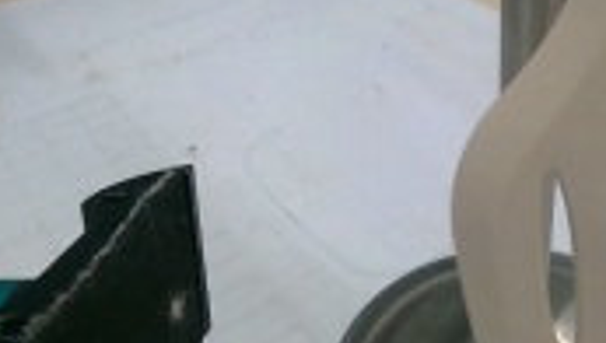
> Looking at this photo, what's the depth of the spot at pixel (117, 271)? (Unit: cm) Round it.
8
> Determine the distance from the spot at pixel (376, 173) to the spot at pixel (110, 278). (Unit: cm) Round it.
33
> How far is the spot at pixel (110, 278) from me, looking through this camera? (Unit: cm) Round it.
8
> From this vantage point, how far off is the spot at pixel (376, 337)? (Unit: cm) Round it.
31
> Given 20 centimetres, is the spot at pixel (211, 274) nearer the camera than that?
Nope
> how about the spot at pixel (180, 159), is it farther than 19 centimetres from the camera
Yep
